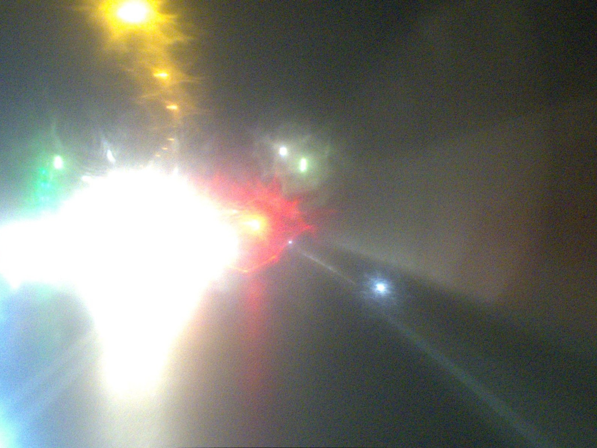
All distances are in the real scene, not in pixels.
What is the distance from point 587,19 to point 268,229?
16371mm

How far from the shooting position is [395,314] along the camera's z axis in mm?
17967

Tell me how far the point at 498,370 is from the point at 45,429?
4031 millimetres

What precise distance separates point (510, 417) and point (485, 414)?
1.53ft

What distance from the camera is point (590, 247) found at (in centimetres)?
1360

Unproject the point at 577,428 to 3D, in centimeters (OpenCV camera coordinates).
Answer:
(177, 129, 815)

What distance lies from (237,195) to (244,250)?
1.25 meters

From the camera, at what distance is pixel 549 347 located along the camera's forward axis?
1285 centimetres

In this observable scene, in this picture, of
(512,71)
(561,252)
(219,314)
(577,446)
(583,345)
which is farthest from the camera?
(219,314)

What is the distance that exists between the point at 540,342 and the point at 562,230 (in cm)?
182

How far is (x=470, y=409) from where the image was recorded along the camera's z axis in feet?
35.4

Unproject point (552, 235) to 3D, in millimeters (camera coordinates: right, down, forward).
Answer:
(2910, 127, 14724)

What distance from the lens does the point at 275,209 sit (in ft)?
94.8

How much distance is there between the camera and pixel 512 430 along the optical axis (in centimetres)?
915

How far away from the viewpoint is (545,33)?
14959mm

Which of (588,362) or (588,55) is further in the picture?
(588,55)

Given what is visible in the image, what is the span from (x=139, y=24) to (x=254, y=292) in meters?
7.63

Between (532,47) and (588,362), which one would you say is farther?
(532,47)

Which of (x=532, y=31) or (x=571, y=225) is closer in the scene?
(x=571, y=225)

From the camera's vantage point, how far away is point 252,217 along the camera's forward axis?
94.9 feet

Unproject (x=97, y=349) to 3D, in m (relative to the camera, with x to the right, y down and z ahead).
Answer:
(-2.21, 1.37, 14.02)

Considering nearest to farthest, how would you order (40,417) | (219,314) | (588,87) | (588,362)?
(40,417), (588,362), (588,87), (219,314)

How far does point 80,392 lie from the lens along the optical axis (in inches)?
423
